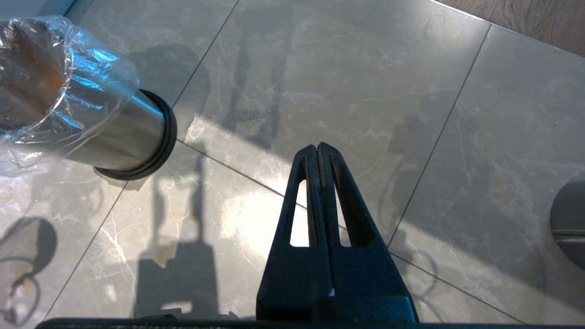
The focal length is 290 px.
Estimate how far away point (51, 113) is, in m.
0.41
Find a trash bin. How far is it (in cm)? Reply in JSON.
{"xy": [80, 117], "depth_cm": 42.7}
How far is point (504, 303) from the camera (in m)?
0.57
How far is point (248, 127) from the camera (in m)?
0.68
